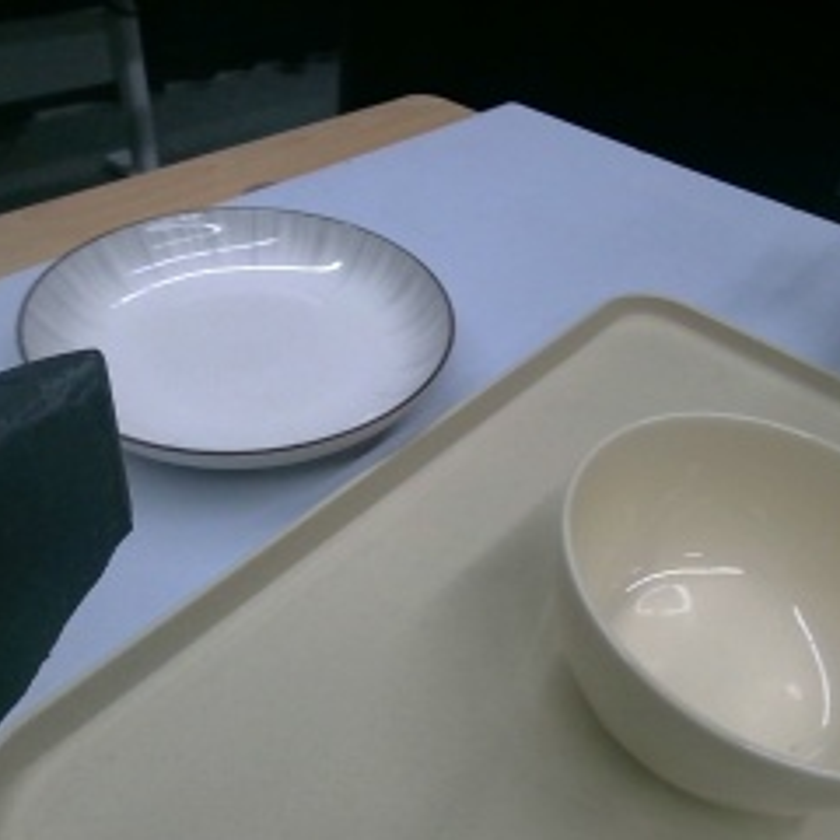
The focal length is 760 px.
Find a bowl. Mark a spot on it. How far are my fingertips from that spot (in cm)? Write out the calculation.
Where the fingertips would meet: at (478, 387), depth ~ 10.8 cm
Bowl: at (267, 320), depth ~ 37.1 cm
Ahead = object depth - fingertip depth = 37.1 - 10.8 = 26.3 cm
Right of the fingertips ~ -9.1 cm
Down from the fingertips ~ -4.4 cm
Distance = sqrt(ahead**2 + right**2 + down**2) = sqrt(26.3**2 + (-9.1)**2 + (-4.4)**2) = 28.2 cm
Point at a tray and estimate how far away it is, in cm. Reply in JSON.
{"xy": [344, 705], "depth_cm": 23.0}
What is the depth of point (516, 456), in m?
0.320
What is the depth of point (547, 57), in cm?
110.7
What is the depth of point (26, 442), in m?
0.067
